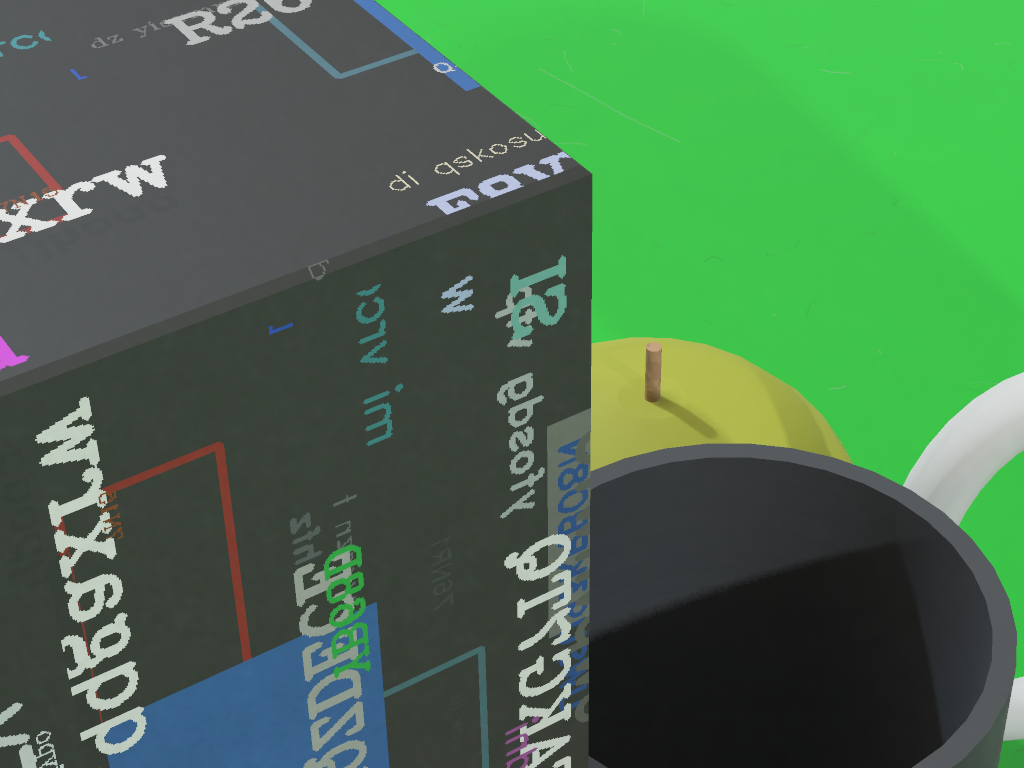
Operator: From the spot at (126, 711), how far is the spot at (1002, 242)? In cm, please.
Robot: 34.6 centimetres.
Operator: From the spot at (57, 592), how far is the spot at (700, 328)? In cm, please.
Robot: 30.7 centimetres.
Operator: From the spot at (635, 354), how far is the spot at (471, 756)? In cm, please.
Robot: 14.1 centimetres.
Operator: In terms of distance to the camera, which is greater: the spot at (1002, 242) or the spot at (471, 756)?
Robot: The spot at (1002, 242).
